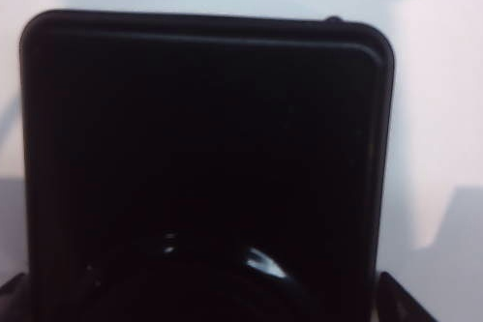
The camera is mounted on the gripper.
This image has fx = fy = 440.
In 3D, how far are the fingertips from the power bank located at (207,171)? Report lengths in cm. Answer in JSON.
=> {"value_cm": 3}
